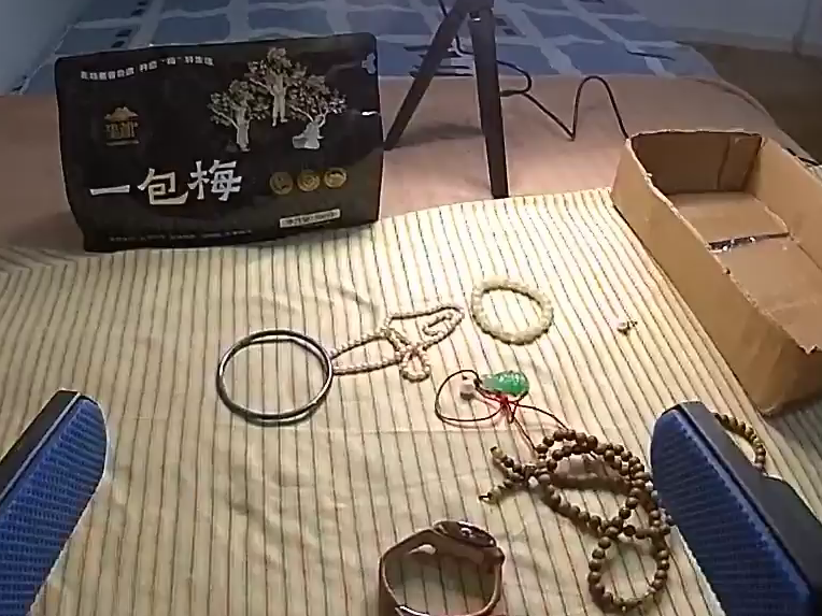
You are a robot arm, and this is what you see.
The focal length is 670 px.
Question: Is the cardboard box at [796, 289] lost if only the right half of the frame is kept?
Answer: No.

Question: If the red-strapped watch were laid flat and centered on top of the black snack bag at [240, 139], would it overhang the edges?
Answer: No.

Question: Which item needs a wide doorway for the arm to carry it through, the black snack bag at [240, 139] or the red-strapped watch?
Answer: The black snack bag.

